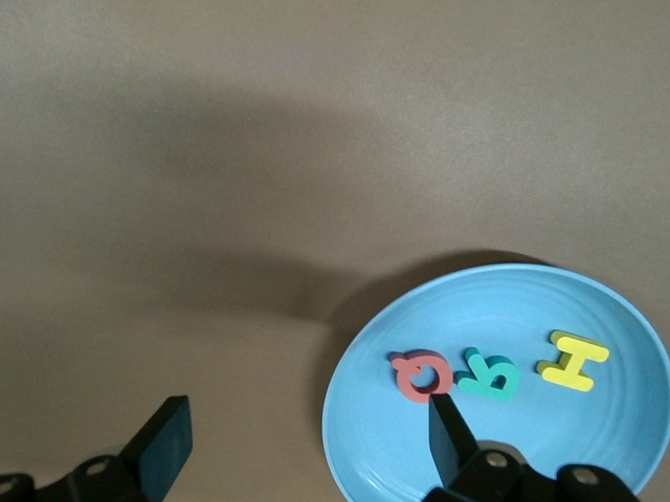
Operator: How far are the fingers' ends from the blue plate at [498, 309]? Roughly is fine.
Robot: 12 centimetres
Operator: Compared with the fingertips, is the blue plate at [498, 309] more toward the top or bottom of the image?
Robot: top
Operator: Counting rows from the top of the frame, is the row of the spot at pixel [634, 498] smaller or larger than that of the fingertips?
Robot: larger
